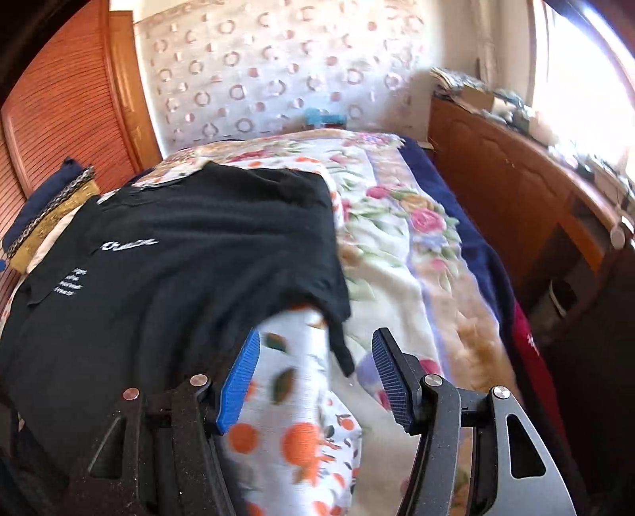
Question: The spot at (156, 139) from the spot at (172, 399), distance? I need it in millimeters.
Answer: 2621 millimeters

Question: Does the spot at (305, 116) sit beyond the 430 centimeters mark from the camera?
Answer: no

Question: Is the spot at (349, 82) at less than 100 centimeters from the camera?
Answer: no

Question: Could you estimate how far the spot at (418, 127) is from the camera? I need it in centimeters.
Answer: 168.0 centimeters

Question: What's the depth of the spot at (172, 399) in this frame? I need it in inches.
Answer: 2.4 inches

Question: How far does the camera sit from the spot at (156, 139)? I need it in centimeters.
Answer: 177.4 centimeters

